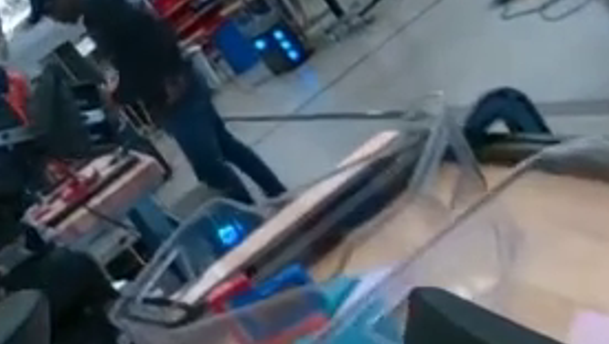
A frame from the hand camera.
depth to the spot at x=142, y=340 (metres): 0.6
the spot at x=497, y=67 camera range (metres): 3.6
the spot at x=530, y=56 distance from viewpoint (metres): 3.4
point-to-point distance the spot at x=102, y=210–the spot at x=142, y=340 (metres): 1.3
greater camera distance (the spot at x=102, y=210, the spot at x=310, y=292): spot at x=102, y=210
the spot at x=310, y=292 distance from the spot at x=497, y=67 (metres): 3.2
est. distance the spot at x=530, y=56 to the spot at x=157, y=336 (metres): 3.2
